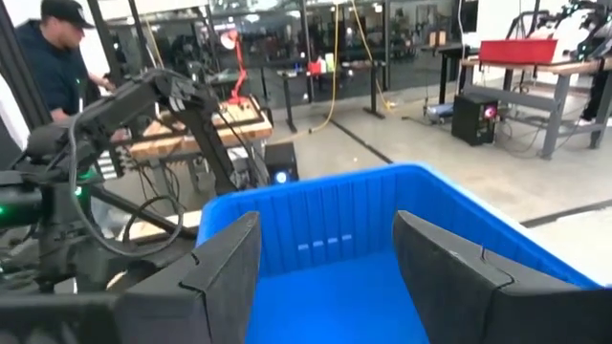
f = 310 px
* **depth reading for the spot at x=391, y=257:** 68 cm
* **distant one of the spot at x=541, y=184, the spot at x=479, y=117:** the spot at x=479, y=117
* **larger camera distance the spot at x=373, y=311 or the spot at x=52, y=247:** the spot at x=373, y=311
